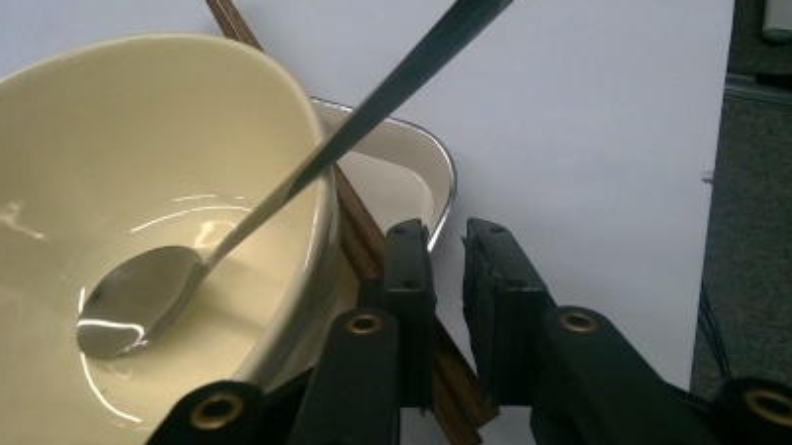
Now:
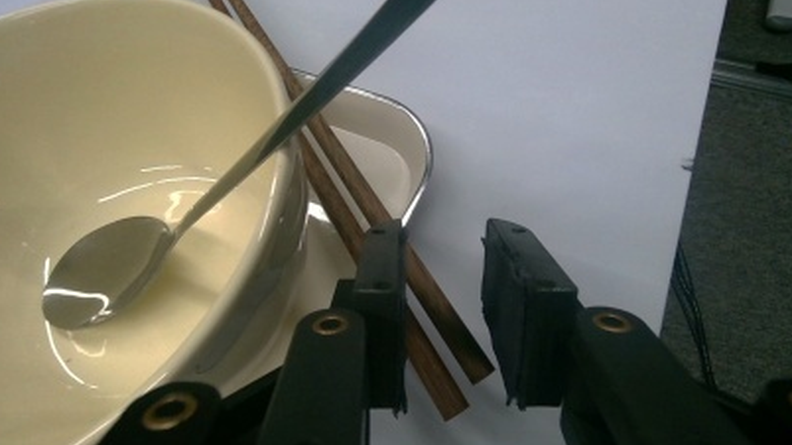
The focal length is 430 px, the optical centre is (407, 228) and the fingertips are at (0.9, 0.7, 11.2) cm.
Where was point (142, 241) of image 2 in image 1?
[176, 270]
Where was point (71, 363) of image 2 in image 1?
[107, 394]
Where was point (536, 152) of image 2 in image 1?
[556, 170]
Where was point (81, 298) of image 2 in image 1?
[116, 328]
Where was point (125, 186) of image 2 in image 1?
[156, 216]
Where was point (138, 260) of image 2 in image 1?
[172, 290]
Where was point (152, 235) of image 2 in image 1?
[186, 264]
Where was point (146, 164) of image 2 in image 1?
[177, 194]
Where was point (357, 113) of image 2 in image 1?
[376, 137]
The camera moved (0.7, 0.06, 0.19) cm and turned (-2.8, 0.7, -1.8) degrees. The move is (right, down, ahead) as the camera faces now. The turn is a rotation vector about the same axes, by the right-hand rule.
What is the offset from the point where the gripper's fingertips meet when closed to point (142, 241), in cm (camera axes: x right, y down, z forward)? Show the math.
In image 1: (176, 270)
Lens distortion: small
Corrected for the turn = (176, 270) rotated by (2.8, -0.7, 1.8) degrees = (169, 242)
Disparity in x = 169 - 142 = 27 px
Pixels from centre = 169 - 407 = -238 px
Depth = (focal length · move right - pixels from centre · move ahead) / disparity = (430 · 0.7 - (-238) · 0.19) / 27 = (301 - (-45.22)) / 27 = 346.22 / 27 = 12.8 cm
Right of the camera = (x - centre x) · depth / focal length = (142 - 407) · 12.8 / 430 = -7.9 cm
Down from the camera = (y - centre y) · depth / focal length = (241 - 228) · 12.8 / 430 = 0.4 cm
Offset = (right, down, depth) - fingertips = (-7.9, 0.4, 12.8) - (0.9, 0.7, 11.2) = (-8.8, -0.3, 1.6) cm
Would closing now pinch that exact spot? no
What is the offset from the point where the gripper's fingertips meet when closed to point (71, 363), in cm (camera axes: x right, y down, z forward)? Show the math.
In image 1: (107, 394)
Lens distortion: small
Corrected for the turn = (107, 394) rotated by (2.8, -0.7, 1.8) degrees = (100, 362)
Disparity in x = 100 - 71 = 29 px
Pixels from centre = 100 - 407 = -307 px
Depth = (focal length · move right - pixels from centre · move ahead) / disparity = (430 · 0.7 - (-307) · 0.19) / 29 = (301 - (-58.33)) / 29 = 359.33 / 29 = 12.4 cm
Right of the camera = (x - centre x) · depth / focal length = (71 - 407) · 12.4 / 430 = -9.7 cm
Down from the camera = (y - centre y) · depth / focal length = (363 - 228) · 12.4 / 430 = 3.9 cm
Offset = (right, down, depth) - fingertips = (-9.7, 3.9, 12.4) - (0.9, 0.7, 11.2) = (-10.6, 3.2, 1.2) cm
Would closing now pinch that exact spot? no
